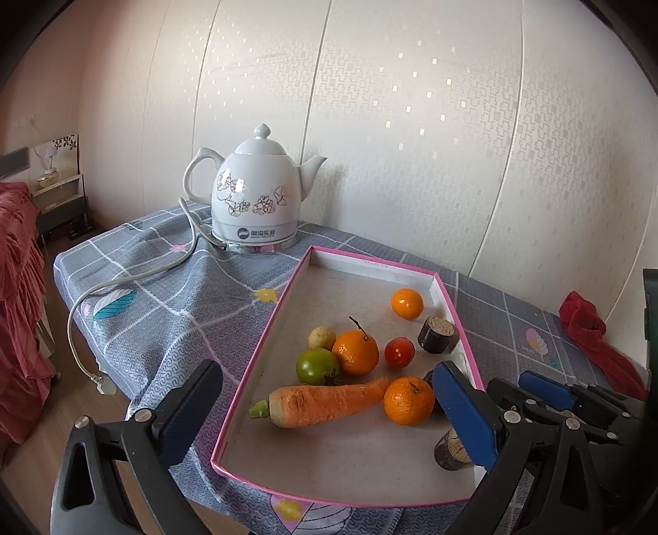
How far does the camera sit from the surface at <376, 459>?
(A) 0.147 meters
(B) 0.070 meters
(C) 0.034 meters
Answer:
(A) 0.147 meters
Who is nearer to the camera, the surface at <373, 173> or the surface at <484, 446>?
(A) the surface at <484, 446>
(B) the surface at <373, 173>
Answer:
(A) the surface at <484, 446>
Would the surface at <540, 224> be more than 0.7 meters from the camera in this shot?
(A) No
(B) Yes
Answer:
(A) No
